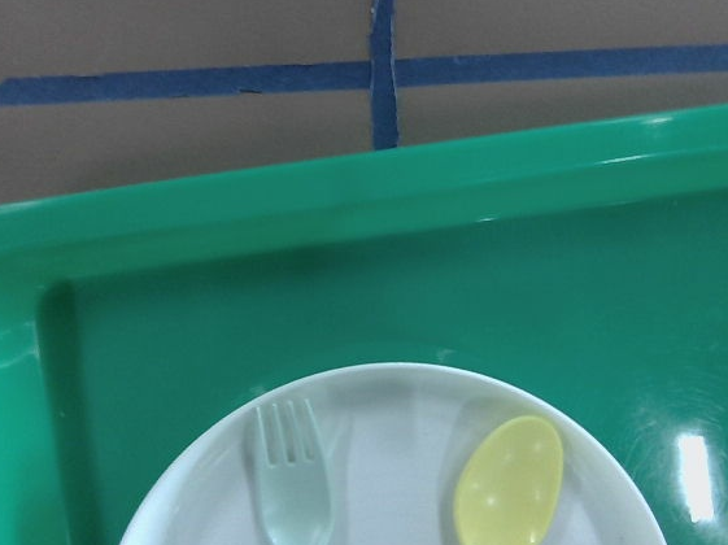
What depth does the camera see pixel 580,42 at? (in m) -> 0.209 m
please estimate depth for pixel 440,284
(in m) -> 0.205 m
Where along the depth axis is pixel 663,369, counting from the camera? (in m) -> 0.206 m
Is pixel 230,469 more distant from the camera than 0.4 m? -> nope
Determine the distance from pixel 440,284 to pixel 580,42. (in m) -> 0.099 m
